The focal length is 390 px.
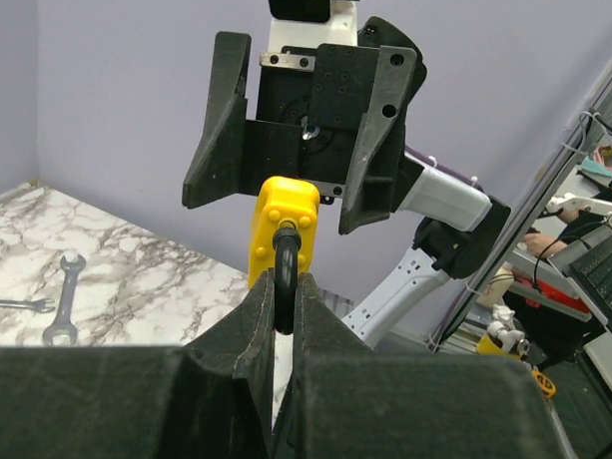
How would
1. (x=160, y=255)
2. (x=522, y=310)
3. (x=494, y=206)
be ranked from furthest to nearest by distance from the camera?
(x=522, y=310) → (x=160, y=255) → (x=494, y=206)

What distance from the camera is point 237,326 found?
0.092 m

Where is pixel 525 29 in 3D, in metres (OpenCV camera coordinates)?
(0.360, -0.329, 0.638)

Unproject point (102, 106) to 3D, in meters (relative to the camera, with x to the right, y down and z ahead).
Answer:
(-0.445, -0.269, 0.848)

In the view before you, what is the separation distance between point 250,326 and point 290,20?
228mm

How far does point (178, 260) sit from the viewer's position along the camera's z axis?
0.874 metres

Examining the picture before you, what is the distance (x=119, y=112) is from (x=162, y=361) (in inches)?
37.08

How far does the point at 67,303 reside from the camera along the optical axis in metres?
0.675

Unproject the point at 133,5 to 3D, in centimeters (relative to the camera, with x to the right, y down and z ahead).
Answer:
(-33.1, -42.9, 74.3)

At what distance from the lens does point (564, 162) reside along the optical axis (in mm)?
690

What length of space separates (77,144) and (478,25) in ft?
2.855

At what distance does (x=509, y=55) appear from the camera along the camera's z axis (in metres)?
0.659

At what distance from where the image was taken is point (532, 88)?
674mm

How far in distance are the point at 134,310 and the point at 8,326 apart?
0.615ft

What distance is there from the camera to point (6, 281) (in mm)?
672

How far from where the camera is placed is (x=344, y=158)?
0.259 m

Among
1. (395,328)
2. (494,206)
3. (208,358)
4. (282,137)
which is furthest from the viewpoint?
(395,328)

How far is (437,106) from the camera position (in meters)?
0.715

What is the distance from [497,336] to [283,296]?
982 mm

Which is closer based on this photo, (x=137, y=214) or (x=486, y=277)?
(x=486, y=277)

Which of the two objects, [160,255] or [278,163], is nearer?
[278,163]

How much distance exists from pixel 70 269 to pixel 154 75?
0.421m
